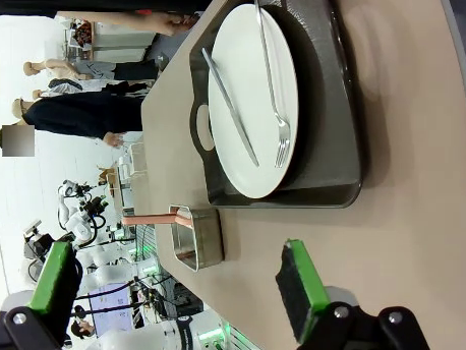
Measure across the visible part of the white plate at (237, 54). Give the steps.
True size ≈ 25.4 cm
Edge pixels: (253, 5), (253, 197)
Size in the image = 197 - 5 = 192 px
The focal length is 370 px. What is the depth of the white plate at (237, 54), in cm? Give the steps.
Depth = focal length × true size / size in the image = 370 × 25.4 / 192 = 48.9 cm
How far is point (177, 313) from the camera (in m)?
2.136
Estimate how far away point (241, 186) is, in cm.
52.4
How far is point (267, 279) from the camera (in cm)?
51.8
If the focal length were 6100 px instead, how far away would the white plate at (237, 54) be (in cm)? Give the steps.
Depth = focal length × true size / size in the image = 6100 × 25.4 / 192 = 807.0 cm
